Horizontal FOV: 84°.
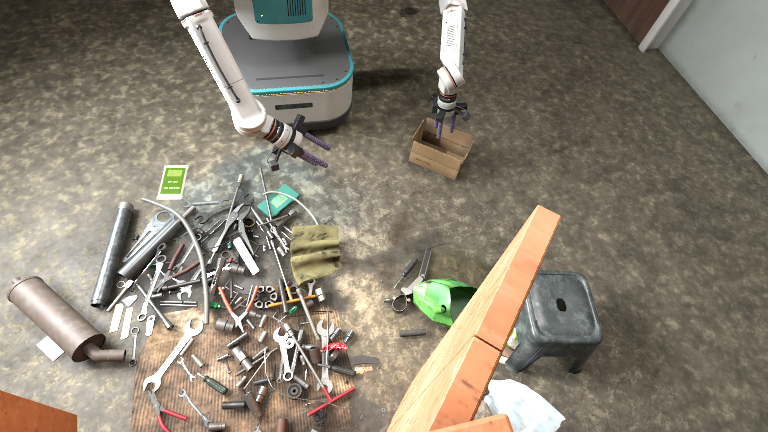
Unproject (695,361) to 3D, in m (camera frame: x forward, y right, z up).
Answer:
(1.424, 1.030, -0.481)

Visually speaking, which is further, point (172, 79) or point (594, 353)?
point (172, 79)

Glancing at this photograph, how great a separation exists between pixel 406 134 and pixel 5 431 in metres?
1.518

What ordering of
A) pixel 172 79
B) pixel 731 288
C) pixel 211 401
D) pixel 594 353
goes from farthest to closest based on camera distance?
pixel 172 79
pixel 731 288
pixel 594 353
pixel 211 401

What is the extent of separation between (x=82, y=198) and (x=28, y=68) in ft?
2.581

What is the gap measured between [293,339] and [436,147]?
0.979 metres

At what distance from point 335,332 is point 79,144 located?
123.4 centimetres

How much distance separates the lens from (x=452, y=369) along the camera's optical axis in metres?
0.390

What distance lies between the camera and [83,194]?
1.527 metres

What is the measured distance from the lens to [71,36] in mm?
1966

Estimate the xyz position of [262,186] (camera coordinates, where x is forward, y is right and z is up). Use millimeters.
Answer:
(1625, -459, 111)

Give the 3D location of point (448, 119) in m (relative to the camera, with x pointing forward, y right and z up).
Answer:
(1.927, 0.289, 0.432)

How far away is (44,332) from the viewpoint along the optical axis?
1207 mm

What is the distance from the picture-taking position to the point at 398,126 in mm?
1871

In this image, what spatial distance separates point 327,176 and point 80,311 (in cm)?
91.0

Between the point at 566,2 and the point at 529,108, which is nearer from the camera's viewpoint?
the point at 529,108

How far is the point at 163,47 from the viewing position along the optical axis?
1.991 m

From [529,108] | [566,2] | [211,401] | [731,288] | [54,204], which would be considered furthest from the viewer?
[566,2]

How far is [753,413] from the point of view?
135.0 cm

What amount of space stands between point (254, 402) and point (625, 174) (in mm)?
1697

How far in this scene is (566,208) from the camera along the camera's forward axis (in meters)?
1.720

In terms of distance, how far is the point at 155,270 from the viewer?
140.1 cm
